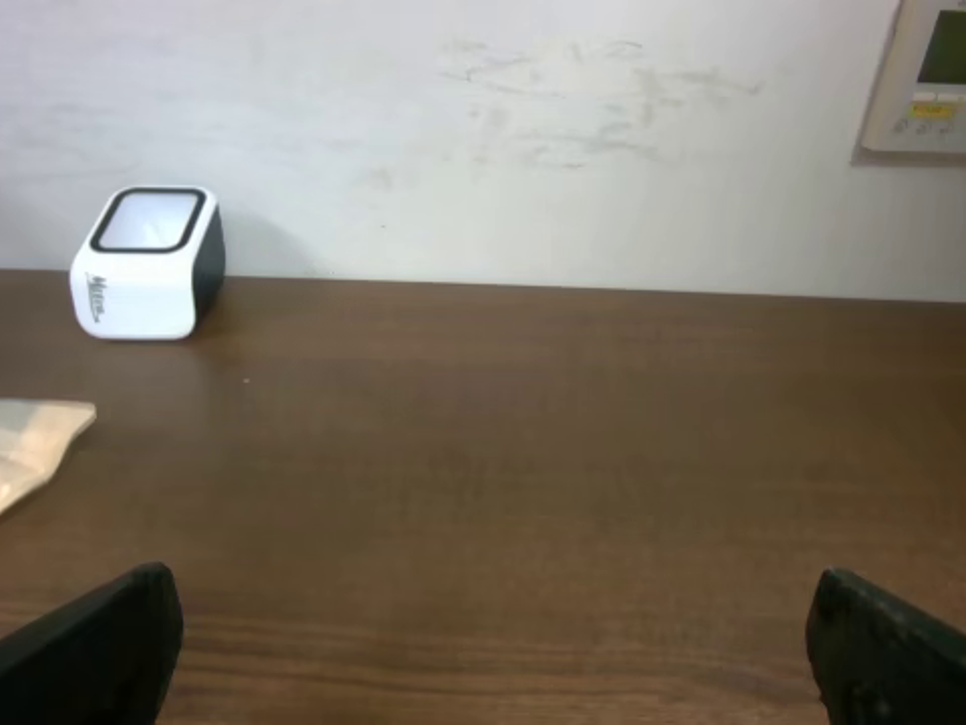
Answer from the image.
**Question:** Suppose the arm on whichever side of the frame is closer handles the white barcode scanner. Is that the right-side arm?
**Answer:** No

**Question:** Were the white barcode scanner exchanged with an item placed at the very middle of the picture, in which direction, right or left, would the white barcode scanner be carried?
**Answer:** Right

